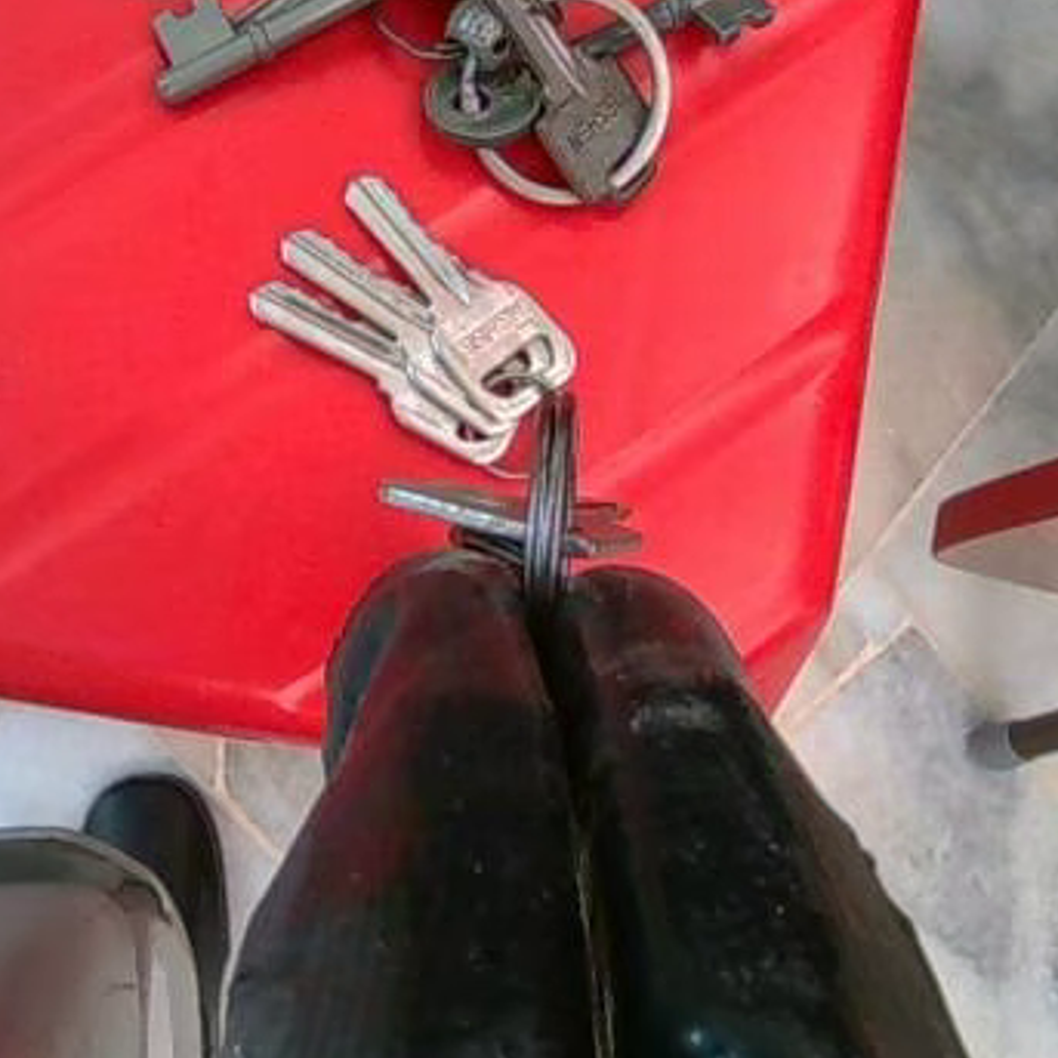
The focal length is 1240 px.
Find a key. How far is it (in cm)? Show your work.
Pixel: (279, 306)
Opposite edges: (265, 286), (502, 458)
Size in the image = sqrt((502 - 265)^2 + (458 - 286)^2) = 293 px
True size: about 4.6 cm
Distance = focal length * true size / size in the image = 1240 * 4.6 / 293 = 19.5 cm
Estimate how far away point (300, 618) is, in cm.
19.4
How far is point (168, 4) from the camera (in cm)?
19.5
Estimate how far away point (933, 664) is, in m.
0.683
